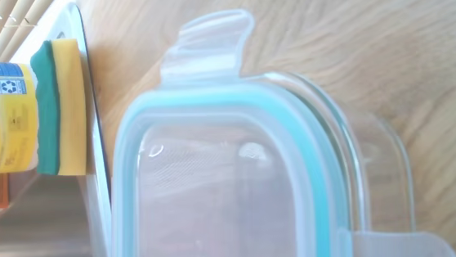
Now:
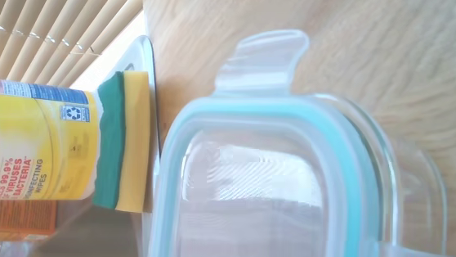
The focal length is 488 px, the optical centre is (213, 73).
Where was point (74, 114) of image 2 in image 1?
[10, 88]
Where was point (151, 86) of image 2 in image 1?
[82, 52]
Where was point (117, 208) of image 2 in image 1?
[60, 173]
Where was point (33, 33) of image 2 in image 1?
out of view
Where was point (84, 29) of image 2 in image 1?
[15, 0]
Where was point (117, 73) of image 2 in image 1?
[44, 42]
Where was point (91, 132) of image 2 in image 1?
[29, 103]
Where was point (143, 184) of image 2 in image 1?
[83, 148]
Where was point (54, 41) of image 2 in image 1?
out of view
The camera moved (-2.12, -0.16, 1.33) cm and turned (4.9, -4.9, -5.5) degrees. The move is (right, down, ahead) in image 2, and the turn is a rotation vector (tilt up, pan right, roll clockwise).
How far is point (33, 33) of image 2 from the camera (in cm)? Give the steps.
Same point in image 1: out of view, so can't triangulate
Estimated depth ≈ 64.3 cm
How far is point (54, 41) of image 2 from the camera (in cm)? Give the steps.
Same point in image 1: out of view, so can't triangulate
Estimated depth ≈ 66.3 cm
